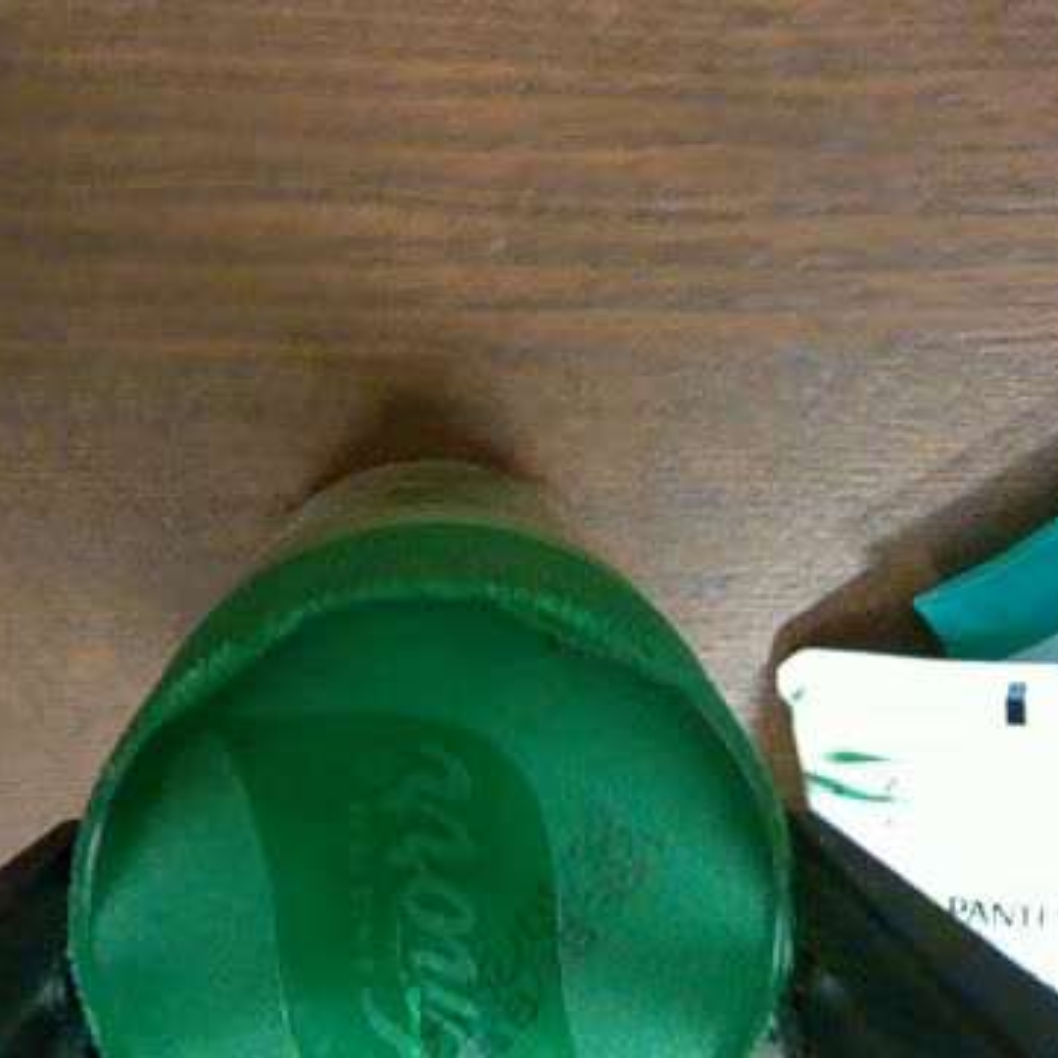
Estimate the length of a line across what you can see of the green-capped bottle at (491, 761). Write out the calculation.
Real size ≈ 6.0 cm
Opposite edges: (110, 761), (753, 761)
Apparent size = 753 - 110 = 643 px
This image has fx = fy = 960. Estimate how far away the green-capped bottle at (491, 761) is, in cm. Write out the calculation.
Depth = focal length * real size / apparent size = 960 * 6.0 / 643 = 9.0 cm
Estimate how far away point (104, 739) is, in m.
0.17
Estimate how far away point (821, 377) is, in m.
0.17
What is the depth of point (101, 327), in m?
0.16
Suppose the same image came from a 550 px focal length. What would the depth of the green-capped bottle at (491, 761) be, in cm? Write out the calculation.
Depth = focal length * real size / apparent size = 550 * 6.0 / 643 = 5.1 cm
